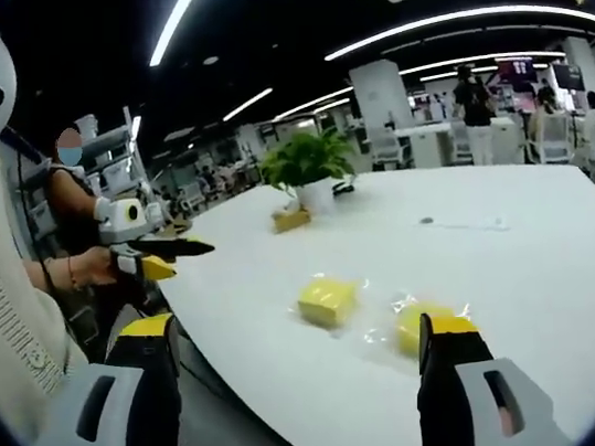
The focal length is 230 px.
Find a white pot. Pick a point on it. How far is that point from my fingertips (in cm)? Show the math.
Where the fingertips would meet: at (317, 311), depth ≈ 12.8 cm
White pot: at (316, 198), depth ≈ 86.3 cm
Ahead = object depth − fingertip depth = 86.3 − 12.8 = 73.5 cm
Right of the fingertips ≈ 5.7 cm
Down from the fingertips ≈ -12.3 cm
Straight-line distance = √(ahead² + right² + down²) = √(73.5² + 5.7² + (-12.3)²) = 74.7 cm
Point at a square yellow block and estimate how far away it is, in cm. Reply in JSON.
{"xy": [326, 301], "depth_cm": 36.7}
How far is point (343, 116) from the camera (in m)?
5.383
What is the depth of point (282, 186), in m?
1.120
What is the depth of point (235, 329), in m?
0.418
